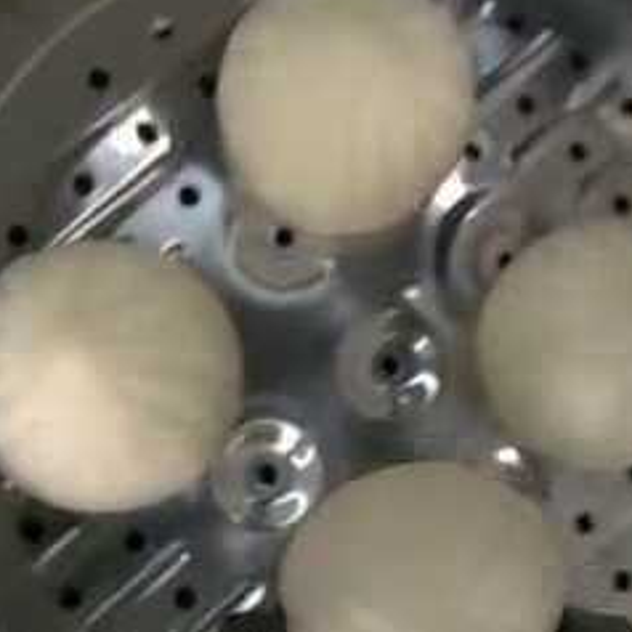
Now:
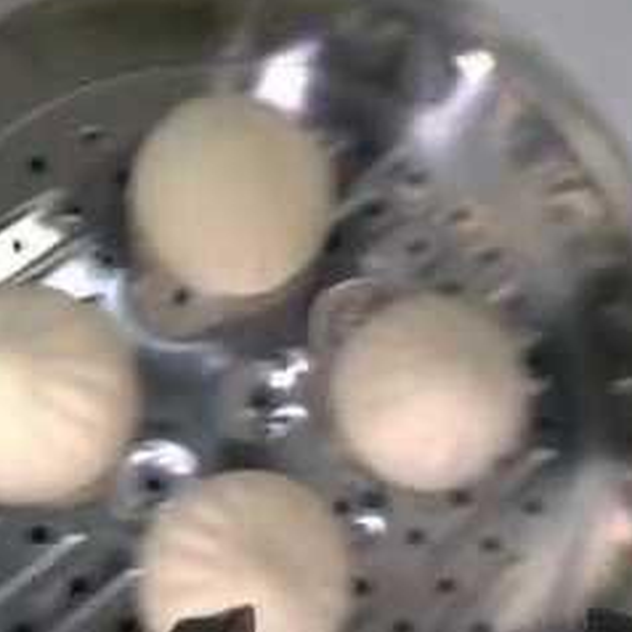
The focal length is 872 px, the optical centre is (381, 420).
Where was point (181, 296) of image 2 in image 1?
[285, 235]
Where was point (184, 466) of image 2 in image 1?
[301, 451]
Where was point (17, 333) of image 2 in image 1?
[86, 313]
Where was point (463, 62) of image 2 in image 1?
out of view
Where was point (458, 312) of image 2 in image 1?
out of view
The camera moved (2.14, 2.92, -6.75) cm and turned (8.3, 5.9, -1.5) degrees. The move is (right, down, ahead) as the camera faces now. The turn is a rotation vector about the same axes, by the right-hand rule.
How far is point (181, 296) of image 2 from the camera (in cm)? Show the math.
Same point in image 1: (285, 235)
Lens distortion: small
With the camera's turn undone = (285, 235) rotated by (-8.3, -5.9, 1.5) degrees = (199, 359)
Parallax in y = 359 - 296 = 63 px
Pixels from centre = 359 - 420 = -61 px
Depth = (focal length × move down - pixels from centre × move ahead) / parallax = (872 × 2.92 - (-61) × (-6.75)) / 63 = (2546.24 - 411.75) / 63 = 2134.49 / 63 = 33.9 cm
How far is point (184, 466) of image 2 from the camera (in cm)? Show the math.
Same point in image 1: (301, 451)
Lens distortion: small
With the camera's turn undone = (301, 451) rotated by (-8.3, -5.9, 1.5) degrees = (205, 577)
Parallax in y = 577 - 466 = 111 px
Pixels from centre = 577 - 420 = 157 px
Depth = (focal length × move down - pixels from centre × move ahead) / parallax = (872 × 2.92 - 157 × (-6.75)) / 111 = (2546.24 - (-1059.75)) / 111 = 3605.99 / 111 = 32.5 cm
